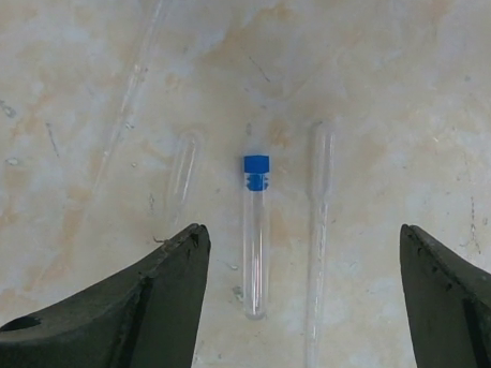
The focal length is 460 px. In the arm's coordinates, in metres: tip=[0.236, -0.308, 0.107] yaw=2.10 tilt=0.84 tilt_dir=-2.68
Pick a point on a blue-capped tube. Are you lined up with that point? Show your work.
Blue-capped tube: at (256, 236)
Where the gripper would land, going straight down: (289, 209)
Offset right in the picture: about -0.017 m
Offset up in the picture: about -0.015 m
Picture right, in the arm's axes = (cos(yaw), sin(yaw)) = (cos(2.10), sin(2.10)) = (-0.505, 0.863)
Picture up, in the arm's axes = (-sin(yaw), cos(yaw)) = (-0.863, -0.505)
Move = offset right * picture right + offset up * picture up = -0.017 * (-0.505, 0.863) + (-0.015) * (-0.863, -0.505) = (0.022, -0.007) m
New position = tip + move = (0.236, -0.308) + (0.022, -0.007) = (0.258, -0.315) m
Length of the move = sqrt(0.022^2 + (-0.007)^2) = 0.023 m
Lined up (within 0.02 m)? 0.023 >= 0.02, so no
